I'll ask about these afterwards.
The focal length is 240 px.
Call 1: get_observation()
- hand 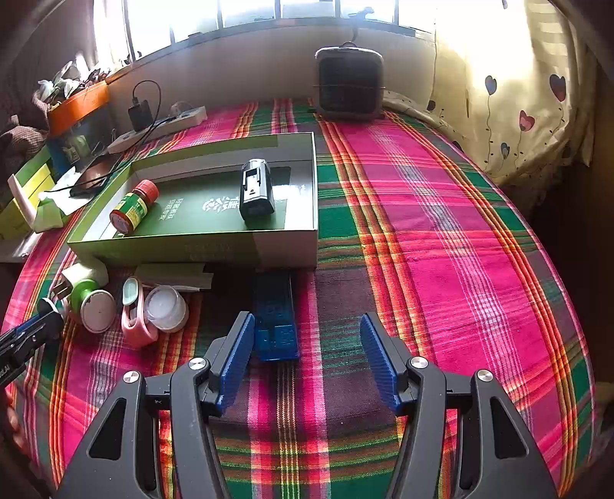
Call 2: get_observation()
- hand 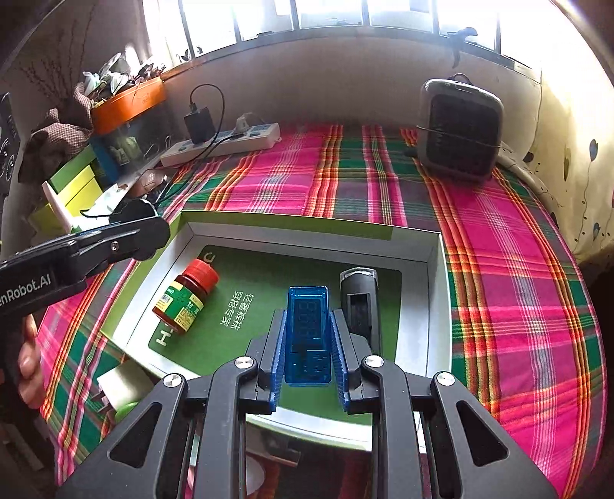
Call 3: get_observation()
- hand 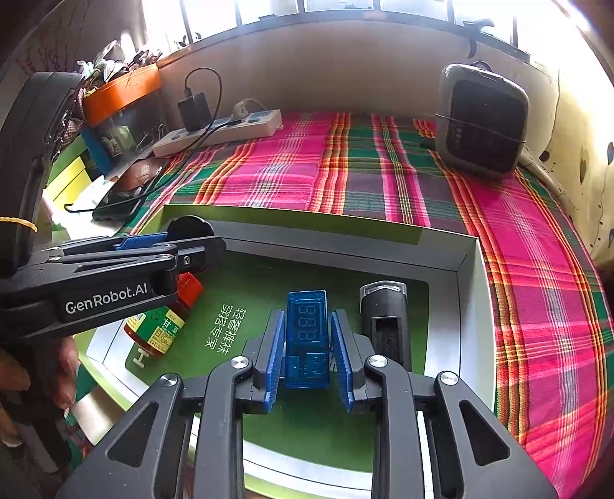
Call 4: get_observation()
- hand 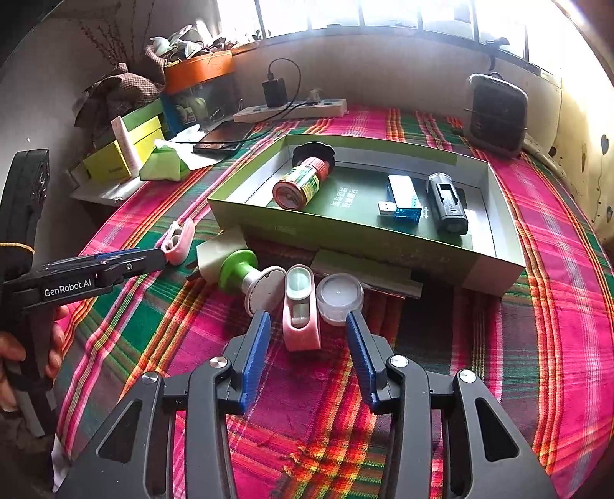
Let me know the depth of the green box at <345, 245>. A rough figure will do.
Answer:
About 15 centimeters.
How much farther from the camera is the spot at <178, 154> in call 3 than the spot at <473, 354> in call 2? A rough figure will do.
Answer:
22 centimeters.
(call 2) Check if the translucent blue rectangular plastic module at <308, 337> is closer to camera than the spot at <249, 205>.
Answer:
Yes.
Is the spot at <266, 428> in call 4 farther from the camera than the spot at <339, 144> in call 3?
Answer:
No.
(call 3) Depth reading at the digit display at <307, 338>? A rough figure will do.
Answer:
About 11 centimeters.
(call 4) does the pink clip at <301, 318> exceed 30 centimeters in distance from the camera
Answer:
No.
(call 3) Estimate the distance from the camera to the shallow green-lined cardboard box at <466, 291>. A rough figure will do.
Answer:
About 12 centimeters.
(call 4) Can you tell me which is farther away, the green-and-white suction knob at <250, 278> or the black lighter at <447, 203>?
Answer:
The black lighter.
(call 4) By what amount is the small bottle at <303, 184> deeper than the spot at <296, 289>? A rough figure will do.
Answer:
About 7 centimeters.
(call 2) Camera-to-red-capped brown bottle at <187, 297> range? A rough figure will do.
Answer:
About 16 centimeters.
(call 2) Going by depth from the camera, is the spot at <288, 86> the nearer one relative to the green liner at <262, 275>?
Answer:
No.
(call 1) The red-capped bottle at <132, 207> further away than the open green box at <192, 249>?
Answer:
Yes.
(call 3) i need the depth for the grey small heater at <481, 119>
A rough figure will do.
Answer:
About 17 centimeters.
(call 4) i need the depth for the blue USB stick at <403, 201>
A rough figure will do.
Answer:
About 18 centimeters.
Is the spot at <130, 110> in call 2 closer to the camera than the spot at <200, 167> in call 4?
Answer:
No.
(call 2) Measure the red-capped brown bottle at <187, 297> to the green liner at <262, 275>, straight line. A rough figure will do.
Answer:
About 7 centimeters.
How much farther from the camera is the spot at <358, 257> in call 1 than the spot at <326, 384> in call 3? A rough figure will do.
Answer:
6 centimeters.
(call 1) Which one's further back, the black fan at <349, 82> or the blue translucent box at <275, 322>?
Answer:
The black fan.
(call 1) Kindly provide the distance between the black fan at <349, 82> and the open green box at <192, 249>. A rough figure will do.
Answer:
About 34 centimeters.
